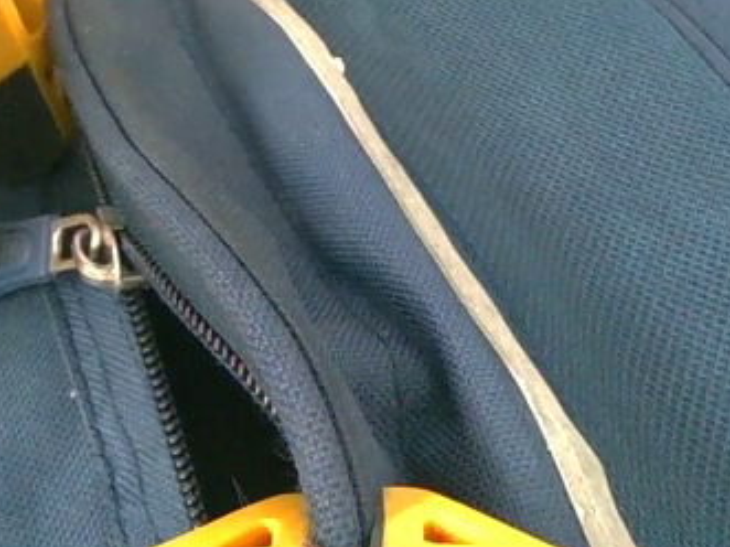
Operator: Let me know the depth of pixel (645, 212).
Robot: 17.5 cm
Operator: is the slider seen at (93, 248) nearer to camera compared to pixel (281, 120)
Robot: Yep
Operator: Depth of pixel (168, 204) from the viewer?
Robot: 11.3 cm
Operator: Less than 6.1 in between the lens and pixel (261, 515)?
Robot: Yep
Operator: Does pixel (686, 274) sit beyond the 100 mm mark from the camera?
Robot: Yep
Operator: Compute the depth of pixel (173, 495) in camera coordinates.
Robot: 11.5 cm
